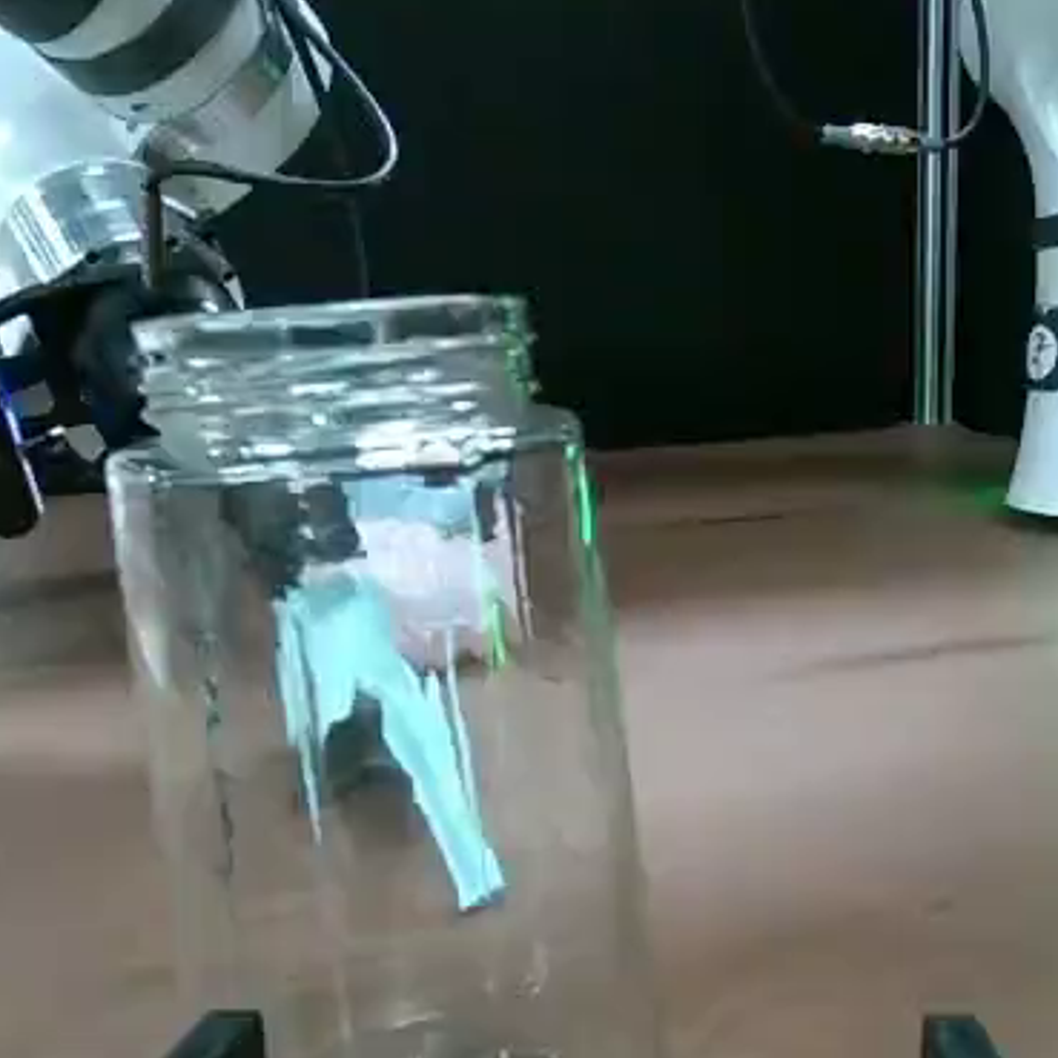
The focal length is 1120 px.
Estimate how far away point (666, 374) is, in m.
1.370
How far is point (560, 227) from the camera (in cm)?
129.4
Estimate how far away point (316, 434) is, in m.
0.144
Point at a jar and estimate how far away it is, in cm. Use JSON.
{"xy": [356, 523], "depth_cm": 15.0}
